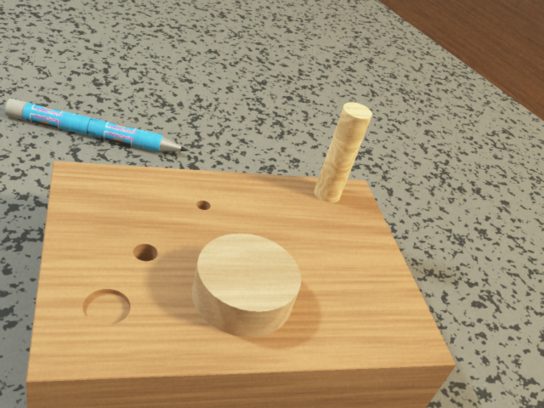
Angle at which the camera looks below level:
38°
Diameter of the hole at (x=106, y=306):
0.9 inches
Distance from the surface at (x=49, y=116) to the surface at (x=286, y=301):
10.9 inches
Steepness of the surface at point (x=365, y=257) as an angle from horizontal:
0°
